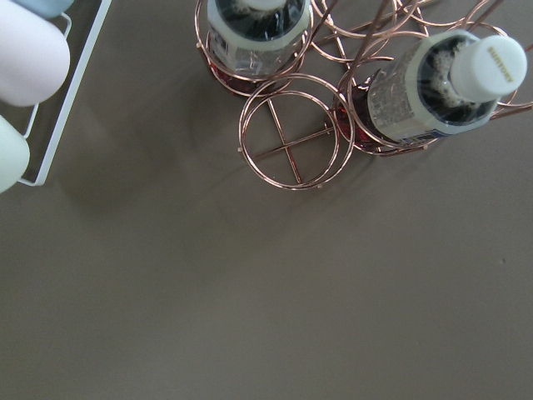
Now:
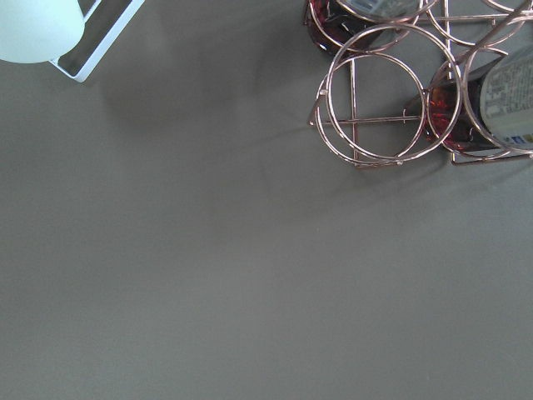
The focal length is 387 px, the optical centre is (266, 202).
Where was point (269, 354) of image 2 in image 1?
[276, 366]
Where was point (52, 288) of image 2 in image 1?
[74, 368]
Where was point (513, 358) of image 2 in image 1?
[484, 304]
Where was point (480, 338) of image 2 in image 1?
[451, 296]
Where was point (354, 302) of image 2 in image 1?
[334, 299]
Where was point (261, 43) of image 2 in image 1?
[185, 104]
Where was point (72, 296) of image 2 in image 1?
[92, 369]
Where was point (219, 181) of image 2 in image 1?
[187, 232]
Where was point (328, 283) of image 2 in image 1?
[307, 290]
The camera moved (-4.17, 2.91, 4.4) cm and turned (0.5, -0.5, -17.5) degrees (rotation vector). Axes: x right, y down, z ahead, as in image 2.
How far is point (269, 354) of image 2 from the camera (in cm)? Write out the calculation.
In image 1: (276, 366)
Lens distortion: small
With the camera's turn undone = (276, 366) rotated by (-0.5, 0.5, 17.5) degrees = (229, 366)
Disparity in x = 229 - 269 = -40 px
Pixels from centre = 229 - 266 = -37 px
Depth = (focal length * move right - pixels from centre * move ahead) / disparity = (387 * (-4.17) - (-37) * 4.4) / (-40) = (-1613.79 - (-162.8)) / (-40) = -1450.99 / (-40) = 36.3 cm
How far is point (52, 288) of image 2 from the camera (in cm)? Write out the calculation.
In image 1: (74, 368)
Lens distortion: small
With the camera's turn undone = (74, 368) rotated by (-0.5, 0.5, 17.5) degrees = (36, 306)
Disparity in y = 306 - 288 = 18 px
Pixels from centre = 306 - 202 = 104 px
Depth = (focal length * move down - pixels from centre * move ahead) / disparity = (387 * 2.91 - 104 * 4.4) / 18 = (1126.17 - 457.6) / 18 = 668.57 / 18 = 37.1 cm
